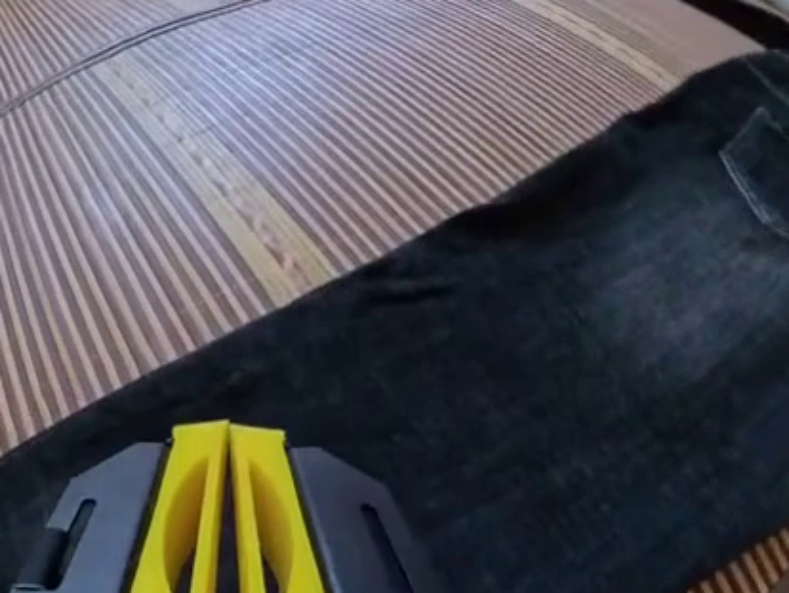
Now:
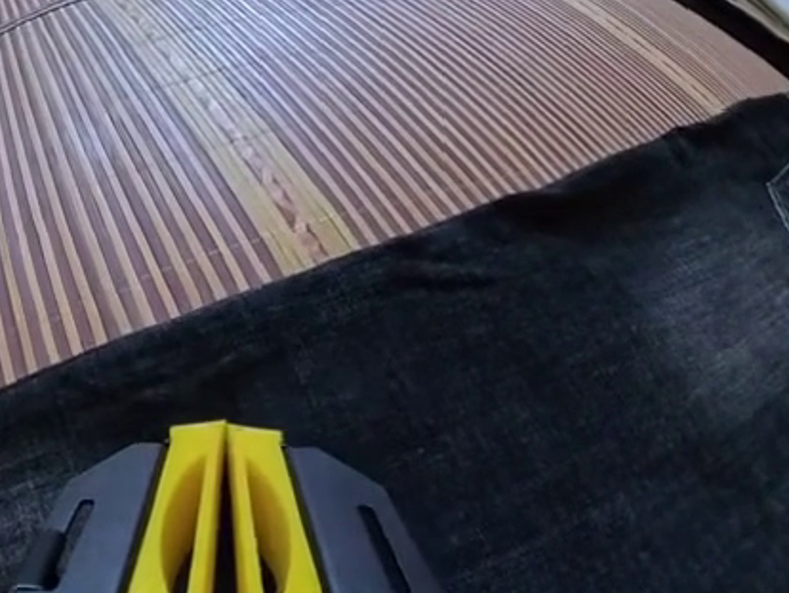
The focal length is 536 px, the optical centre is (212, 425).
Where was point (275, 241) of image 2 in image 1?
[267, 278]
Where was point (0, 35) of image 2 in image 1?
[12, 109]
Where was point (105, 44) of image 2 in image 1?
[106, 112]
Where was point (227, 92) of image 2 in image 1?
[216, 148]
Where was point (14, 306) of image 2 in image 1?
[60, 351]
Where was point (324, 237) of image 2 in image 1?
[308, 269]
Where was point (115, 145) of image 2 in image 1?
[125, 205]
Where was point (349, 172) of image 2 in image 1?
[326, 209]
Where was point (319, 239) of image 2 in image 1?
[303, 271]
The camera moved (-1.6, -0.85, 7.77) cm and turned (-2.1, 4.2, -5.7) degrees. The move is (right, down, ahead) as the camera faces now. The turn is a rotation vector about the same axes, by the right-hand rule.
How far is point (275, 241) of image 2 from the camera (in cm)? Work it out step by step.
In image 1: (267, 278)
Lens distortion: small
With the camera's turn undone = (267, 278) rotated by (2.1, -4.2, 5.7) degrees = (243, 262)
Parallax in x = 243 - 275 = -32 px
Pixels from centre = 243 - 212 = 31 px
Depth = (focal length * move right - pixels from centre * move ahead) / parallax = (536 * (-1.6) - 31 * 7.77) / (-32) = (-857.6 - 240.87) / (-32) = -1098.47 / (-32) = 34.3 cm
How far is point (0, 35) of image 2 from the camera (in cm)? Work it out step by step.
In image 1: (12, 109)
Lens distortion: too large to triangulate
Depth ~ 56.9 cm
